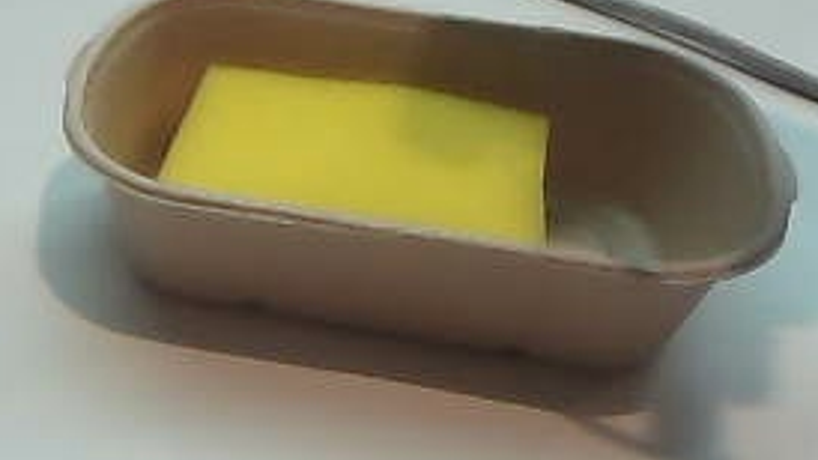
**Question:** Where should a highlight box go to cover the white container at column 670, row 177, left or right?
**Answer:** right

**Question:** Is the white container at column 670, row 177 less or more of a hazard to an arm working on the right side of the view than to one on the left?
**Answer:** more

